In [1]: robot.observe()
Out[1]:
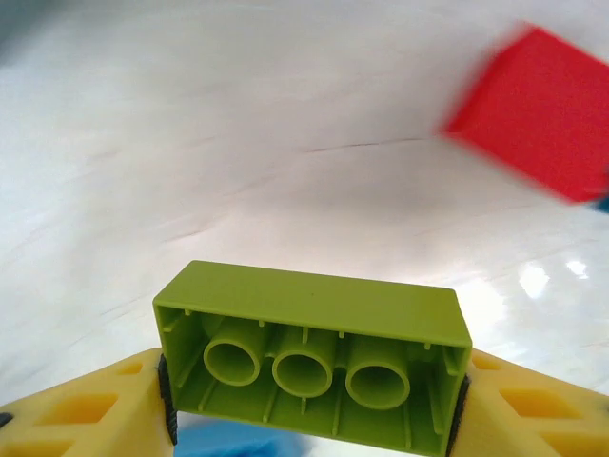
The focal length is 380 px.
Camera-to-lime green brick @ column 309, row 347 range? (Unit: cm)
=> 7.5 centimetres
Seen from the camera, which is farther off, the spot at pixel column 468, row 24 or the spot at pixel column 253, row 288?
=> the spot at pixel column 468, row 24
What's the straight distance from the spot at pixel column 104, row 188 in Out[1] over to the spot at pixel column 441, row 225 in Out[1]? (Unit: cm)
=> 14.0 centimetres
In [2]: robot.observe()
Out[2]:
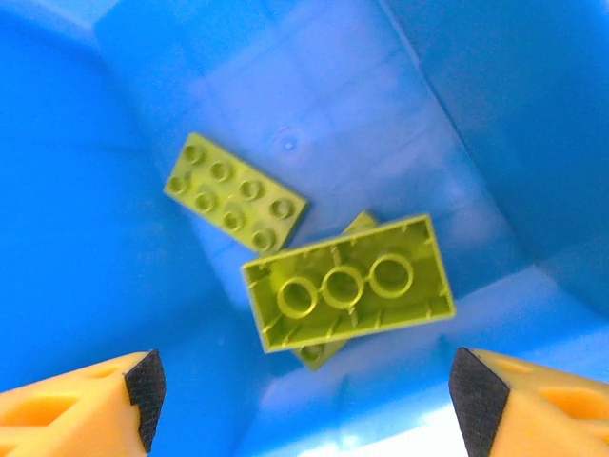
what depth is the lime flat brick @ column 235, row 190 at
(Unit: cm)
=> 16.8 centimetres
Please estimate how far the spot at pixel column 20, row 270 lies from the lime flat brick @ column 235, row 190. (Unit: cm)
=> 8.5 centimetres
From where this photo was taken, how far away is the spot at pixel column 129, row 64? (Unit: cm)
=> 18.6 centimetres
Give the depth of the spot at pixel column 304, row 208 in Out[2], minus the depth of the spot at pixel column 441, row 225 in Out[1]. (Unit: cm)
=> 2.7 centimetres
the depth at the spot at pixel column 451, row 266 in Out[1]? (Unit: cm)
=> 14.0 centimetres
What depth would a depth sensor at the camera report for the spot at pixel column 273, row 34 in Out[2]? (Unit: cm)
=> 16.5 centimetres
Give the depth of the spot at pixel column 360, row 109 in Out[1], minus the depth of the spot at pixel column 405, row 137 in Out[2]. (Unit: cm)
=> -2.1 centimetres
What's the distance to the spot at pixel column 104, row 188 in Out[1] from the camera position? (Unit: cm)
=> 16.2 centimetres
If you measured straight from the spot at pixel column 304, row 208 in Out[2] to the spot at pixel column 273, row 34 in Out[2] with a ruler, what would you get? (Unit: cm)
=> 7.9 centimetres
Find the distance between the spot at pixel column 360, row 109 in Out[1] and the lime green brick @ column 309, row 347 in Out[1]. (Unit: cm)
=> 9.1 centimetres
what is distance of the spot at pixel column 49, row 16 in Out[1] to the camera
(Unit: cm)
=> 14.8 centimetres
